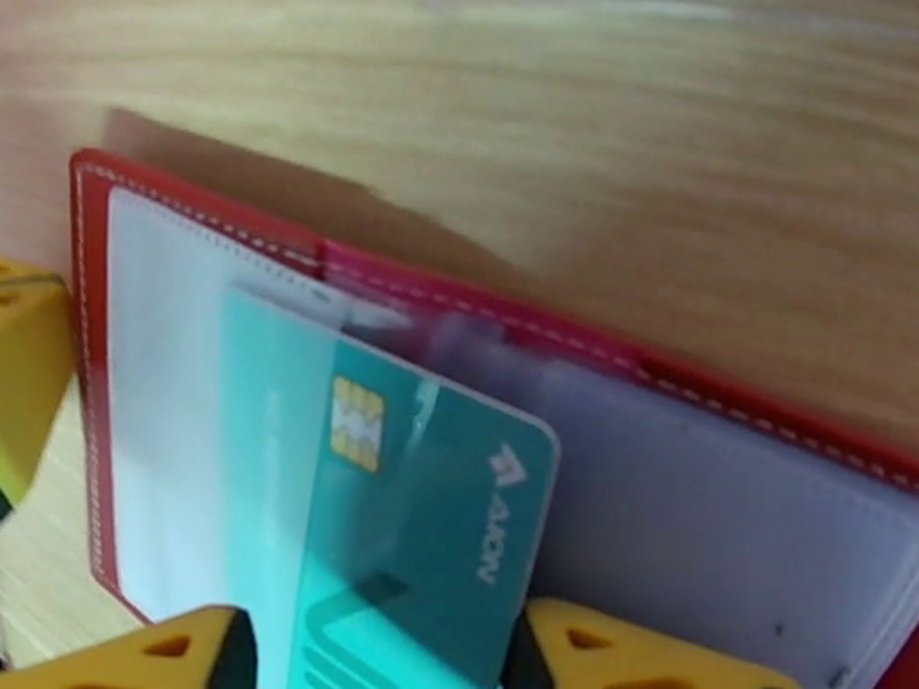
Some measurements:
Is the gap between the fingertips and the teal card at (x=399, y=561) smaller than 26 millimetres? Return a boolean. True
